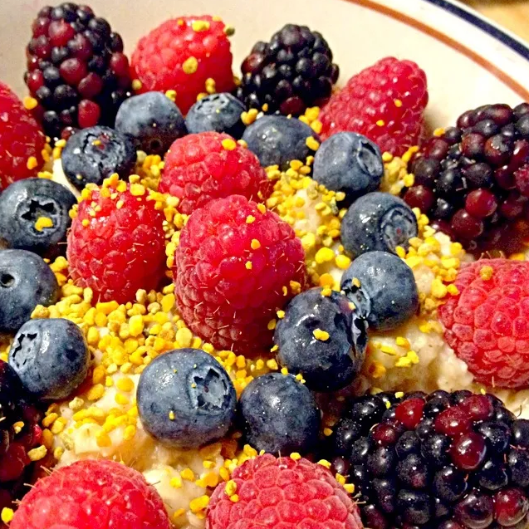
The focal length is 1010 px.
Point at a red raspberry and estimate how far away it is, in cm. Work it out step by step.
Location: (236, 272)
Endpoints: (226, 349), (244, 198)
Size in the image = √((244 − 226)² + (349 − 198)²) = 152 px
True size ≈ 2.1 cm
Depth = focal length × true size ÷ size in the image = 1010 × 2.1 ÷ 152 = 14.0 cm
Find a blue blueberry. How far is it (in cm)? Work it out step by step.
Location: (318, 351)
Endpoints: (302, 292), (340, 388)
Size in the image = √((340 − 302)² + (388 − 292)²) = 103 px
True size ≈ 1.4 cm
Depth = focal length × true size ÷ size in the image = 1010 × 1.4 ÷ 103 = 13.7 cm
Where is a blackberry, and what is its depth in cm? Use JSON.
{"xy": [442, 470], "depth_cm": 13.0}
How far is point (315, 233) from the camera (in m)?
0.158
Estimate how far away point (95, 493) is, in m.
0.123
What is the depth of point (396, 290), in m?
0.146
